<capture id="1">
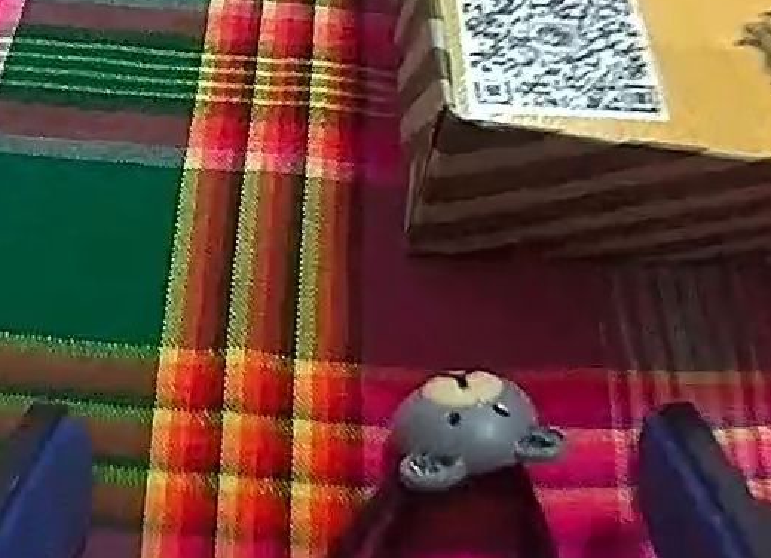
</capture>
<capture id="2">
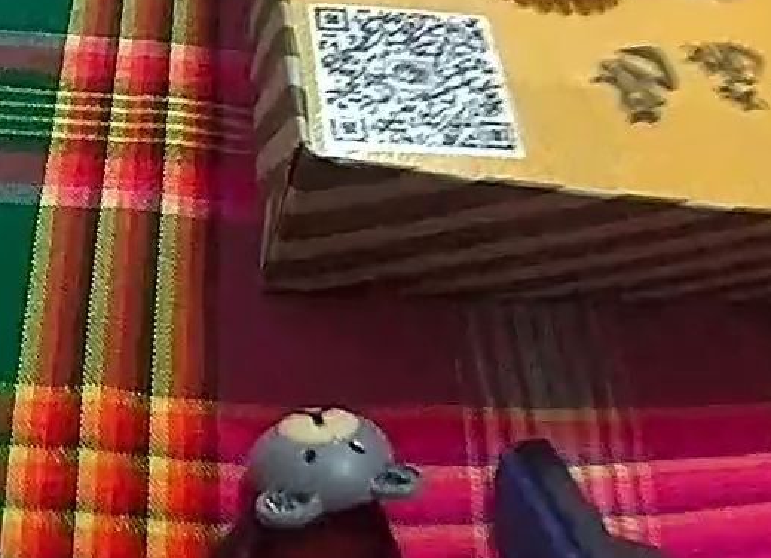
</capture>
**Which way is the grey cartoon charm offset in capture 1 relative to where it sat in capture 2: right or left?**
right

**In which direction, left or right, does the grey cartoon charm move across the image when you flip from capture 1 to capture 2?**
left

